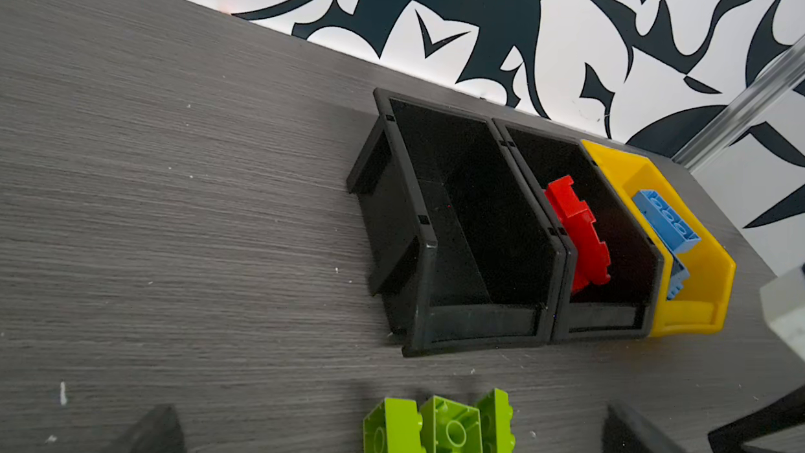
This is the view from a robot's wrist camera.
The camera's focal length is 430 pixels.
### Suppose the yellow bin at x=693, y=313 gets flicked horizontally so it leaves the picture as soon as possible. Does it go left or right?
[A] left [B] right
B

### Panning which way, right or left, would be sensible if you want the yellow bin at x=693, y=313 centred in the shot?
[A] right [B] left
A

